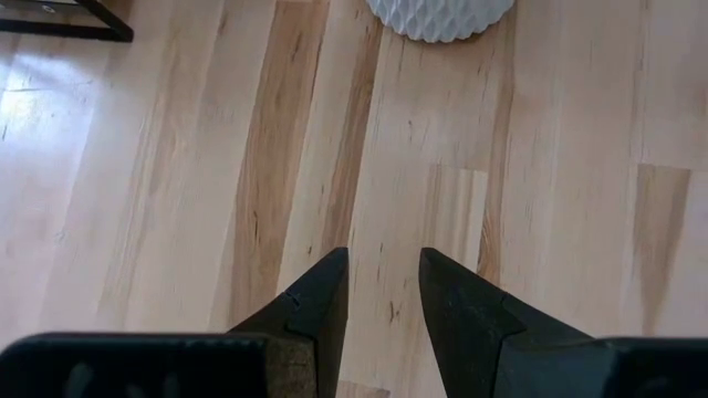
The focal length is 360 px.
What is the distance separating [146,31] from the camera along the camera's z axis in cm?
29.3

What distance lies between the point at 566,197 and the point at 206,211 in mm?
252

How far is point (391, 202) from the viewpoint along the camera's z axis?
0.249 metres

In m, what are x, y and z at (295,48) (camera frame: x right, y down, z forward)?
(-0.047, -0.119, 0.275)

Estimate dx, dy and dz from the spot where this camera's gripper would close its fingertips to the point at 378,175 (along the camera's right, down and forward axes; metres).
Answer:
(0.006, -0.038, 0.144)

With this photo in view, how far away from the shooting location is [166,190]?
270 mm

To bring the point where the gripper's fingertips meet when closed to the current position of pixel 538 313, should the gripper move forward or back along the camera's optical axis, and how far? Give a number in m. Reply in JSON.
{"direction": "back", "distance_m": 0.043}

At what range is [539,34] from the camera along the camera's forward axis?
0.254 m

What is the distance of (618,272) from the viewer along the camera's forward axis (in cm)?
22.6

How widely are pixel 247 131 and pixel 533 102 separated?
8.17 inches

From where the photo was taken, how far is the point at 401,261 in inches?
9.56

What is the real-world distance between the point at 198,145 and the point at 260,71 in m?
0.074

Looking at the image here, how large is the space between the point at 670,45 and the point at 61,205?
18.17 inches

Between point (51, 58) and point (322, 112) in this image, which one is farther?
point (51, 58)

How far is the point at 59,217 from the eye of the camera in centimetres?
27.7

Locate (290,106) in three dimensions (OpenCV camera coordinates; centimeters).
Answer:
(-5.0, -7.2, 26.9)

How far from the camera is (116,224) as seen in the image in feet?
0.888

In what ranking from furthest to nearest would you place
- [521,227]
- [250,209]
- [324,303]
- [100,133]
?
[100,133]
[250,209]
[521,227]
[324,303]

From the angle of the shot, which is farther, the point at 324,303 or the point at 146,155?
the point at 146,155

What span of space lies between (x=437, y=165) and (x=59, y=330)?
0.994 feet

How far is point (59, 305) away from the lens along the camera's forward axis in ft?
0.874

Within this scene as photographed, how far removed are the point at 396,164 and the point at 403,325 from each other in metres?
0.110

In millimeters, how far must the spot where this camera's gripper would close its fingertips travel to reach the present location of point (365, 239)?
138

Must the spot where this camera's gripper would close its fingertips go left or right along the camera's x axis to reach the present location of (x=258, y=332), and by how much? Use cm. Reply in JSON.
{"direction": "left", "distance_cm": 2.6}

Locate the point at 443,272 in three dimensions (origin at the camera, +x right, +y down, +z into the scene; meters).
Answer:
(0.021, 0.017, 0.086)

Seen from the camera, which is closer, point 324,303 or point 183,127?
point 324,303

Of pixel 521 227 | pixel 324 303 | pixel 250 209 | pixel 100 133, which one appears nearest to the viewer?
pixel 324 303
